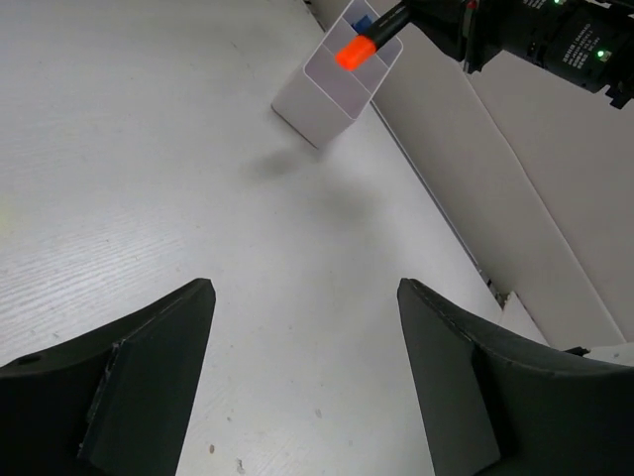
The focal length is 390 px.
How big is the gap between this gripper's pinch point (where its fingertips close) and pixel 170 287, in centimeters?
20.9

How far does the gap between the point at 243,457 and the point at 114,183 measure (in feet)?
0.81

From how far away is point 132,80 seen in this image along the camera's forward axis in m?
0.38

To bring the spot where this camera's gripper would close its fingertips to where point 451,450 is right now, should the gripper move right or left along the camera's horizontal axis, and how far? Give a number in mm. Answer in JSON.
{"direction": "right", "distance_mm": 37}

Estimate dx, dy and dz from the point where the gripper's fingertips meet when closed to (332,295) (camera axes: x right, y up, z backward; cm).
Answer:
(2.0, -4.2, -29.1)

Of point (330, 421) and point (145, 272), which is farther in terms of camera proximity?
point (330, 421)

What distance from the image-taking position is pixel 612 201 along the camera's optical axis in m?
0.62

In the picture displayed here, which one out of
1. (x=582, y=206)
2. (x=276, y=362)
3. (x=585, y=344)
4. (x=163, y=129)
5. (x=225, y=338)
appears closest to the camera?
(x=225, y=338)

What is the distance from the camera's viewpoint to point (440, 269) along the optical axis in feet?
2.06

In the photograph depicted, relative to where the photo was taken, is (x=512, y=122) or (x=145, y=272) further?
(x=512, y=122)

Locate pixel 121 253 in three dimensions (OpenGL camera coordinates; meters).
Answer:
(-0.157, -0.008, -0.305)

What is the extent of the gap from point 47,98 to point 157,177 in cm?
10.3

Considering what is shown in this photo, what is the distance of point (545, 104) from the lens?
2.040 feet

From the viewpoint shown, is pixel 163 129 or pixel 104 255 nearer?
pixel 104 255

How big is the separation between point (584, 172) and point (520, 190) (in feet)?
0.33

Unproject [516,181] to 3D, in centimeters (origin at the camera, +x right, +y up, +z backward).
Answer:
(35.3, 11.1, -69.1)

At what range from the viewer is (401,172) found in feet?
2.25

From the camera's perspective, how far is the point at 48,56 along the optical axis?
1.098 feet

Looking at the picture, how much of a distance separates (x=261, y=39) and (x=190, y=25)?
0.12 metres

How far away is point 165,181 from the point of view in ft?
1.18

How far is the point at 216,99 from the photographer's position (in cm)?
45.2

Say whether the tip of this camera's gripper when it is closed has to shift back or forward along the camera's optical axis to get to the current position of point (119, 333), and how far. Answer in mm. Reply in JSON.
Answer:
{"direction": "back", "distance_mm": 59}

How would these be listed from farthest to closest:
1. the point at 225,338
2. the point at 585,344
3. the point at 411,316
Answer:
1. the point at 585,344
2. the point at 225,338
3. the point at 411,316

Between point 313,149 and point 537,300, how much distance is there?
0.54 meters

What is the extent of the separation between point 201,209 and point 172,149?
6.9cm

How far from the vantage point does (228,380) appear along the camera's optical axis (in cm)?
31.9

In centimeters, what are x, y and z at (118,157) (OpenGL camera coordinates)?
(-17.7, 7.6, -33.9)
